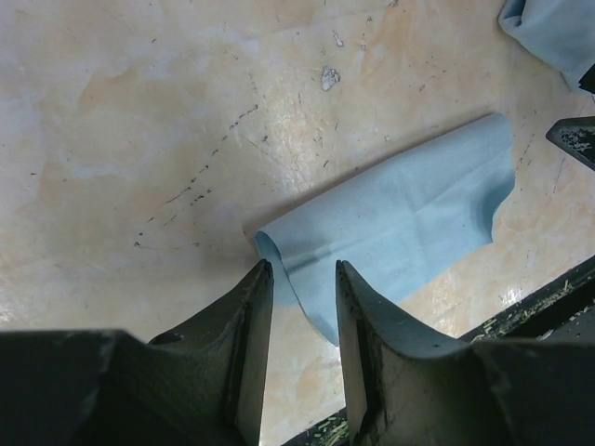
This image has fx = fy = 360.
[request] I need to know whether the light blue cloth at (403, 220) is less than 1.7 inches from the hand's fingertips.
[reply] No.
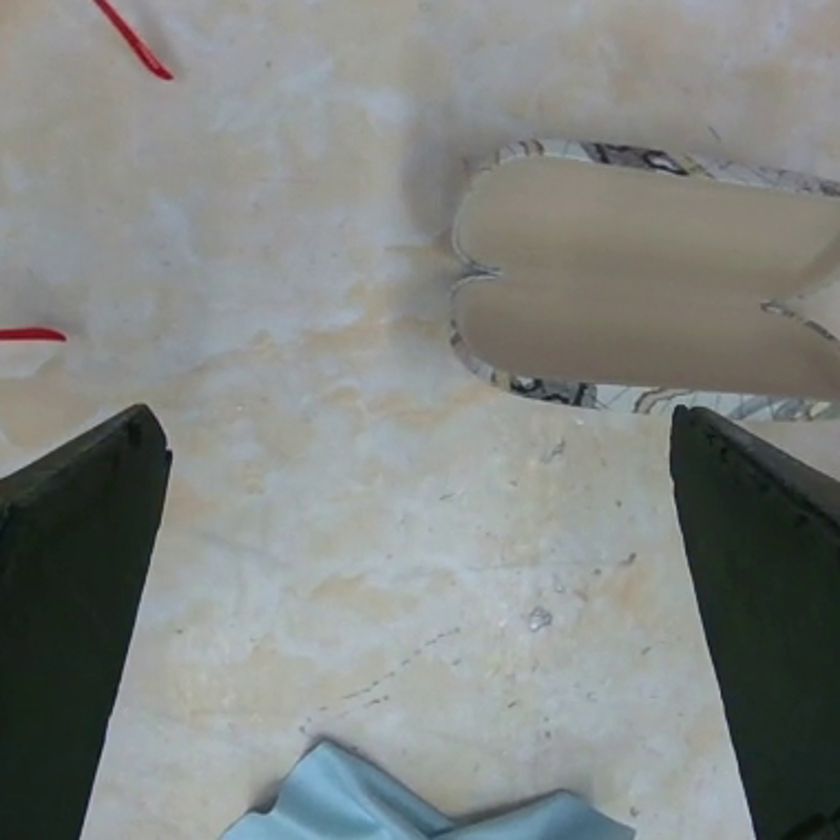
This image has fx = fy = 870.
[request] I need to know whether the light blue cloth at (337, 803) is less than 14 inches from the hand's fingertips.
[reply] Yes.
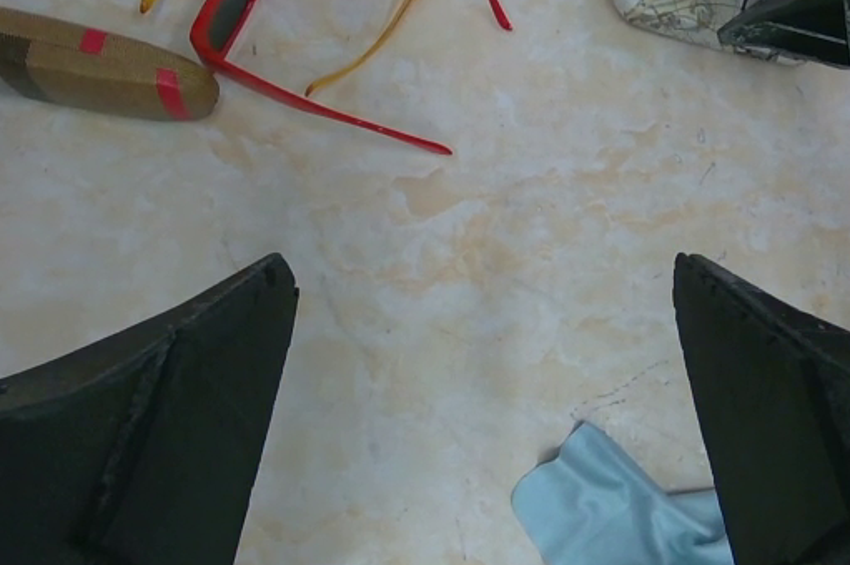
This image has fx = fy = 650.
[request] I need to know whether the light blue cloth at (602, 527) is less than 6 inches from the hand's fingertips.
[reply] No.
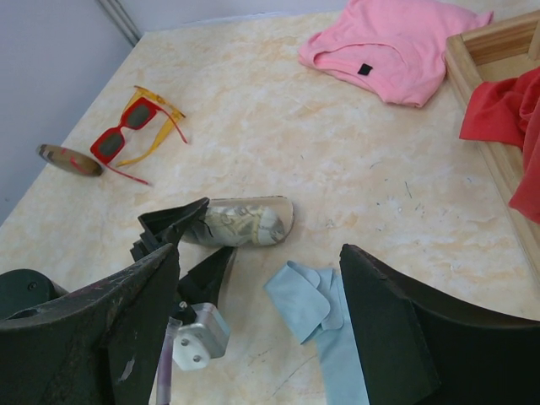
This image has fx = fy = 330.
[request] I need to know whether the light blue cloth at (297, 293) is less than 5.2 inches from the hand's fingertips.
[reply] No.
